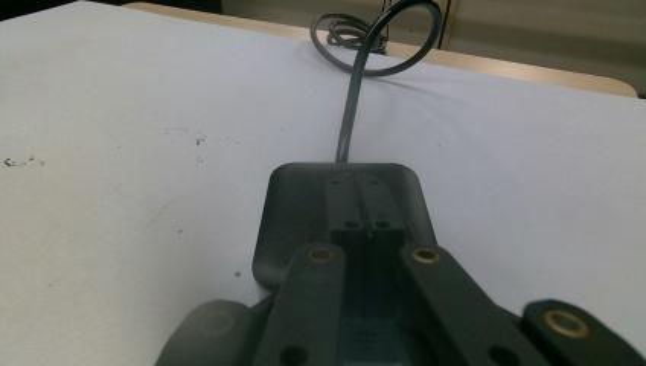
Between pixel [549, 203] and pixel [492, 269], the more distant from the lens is pixel [549, 203].
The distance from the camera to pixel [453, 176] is 21.8 cm.
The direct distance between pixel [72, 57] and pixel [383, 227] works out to 44.4 cm.
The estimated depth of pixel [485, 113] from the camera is 27.5 cm.
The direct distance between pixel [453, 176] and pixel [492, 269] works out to 7.0 cm.
